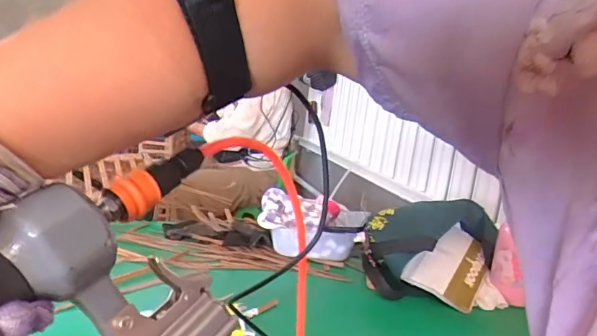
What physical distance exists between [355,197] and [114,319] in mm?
1552

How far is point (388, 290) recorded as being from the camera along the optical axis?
777 millimetres

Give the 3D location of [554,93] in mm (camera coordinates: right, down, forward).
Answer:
(100, -29, 170)

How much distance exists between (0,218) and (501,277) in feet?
2.554

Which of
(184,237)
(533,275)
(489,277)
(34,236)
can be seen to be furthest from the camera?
(184,237)

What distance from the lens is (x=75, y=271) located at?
0.672ft

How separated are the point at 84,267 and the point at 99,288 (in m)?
0.023

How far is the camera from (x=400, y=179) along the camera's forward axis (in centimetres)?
166.4

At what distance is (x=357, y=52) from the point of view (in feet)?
0.784

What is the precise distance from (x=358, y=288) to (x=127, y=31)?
2.303 feet

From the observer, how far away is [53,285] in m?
0.204

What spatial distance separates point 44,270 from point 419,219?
71.7 cm

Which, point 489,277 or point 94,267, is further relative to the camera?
point 489,277

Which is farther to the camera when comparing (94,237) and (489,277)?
(489,277)

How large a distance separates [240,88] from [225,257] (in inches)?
27.36

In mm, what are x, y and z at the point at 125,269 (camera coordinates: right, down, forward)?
(-326, 191, 824)

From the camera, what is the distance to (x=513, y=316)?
2.427 feet

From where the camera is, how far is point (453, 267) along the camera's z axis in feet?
2.646

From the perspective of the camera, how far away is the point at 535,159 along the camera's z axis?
183mm

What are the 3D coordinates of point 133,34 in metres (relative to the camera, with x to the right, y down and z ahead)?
(-0.076, -0.061, 0.200)

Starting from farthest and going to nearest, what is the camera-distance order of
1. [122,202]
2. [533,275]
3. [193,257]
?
[193,257]
[122,202]
[533,275]

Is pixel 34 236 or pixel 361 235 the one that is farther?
pixel 361 235

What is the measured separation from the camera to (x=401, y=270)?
2.615 ft
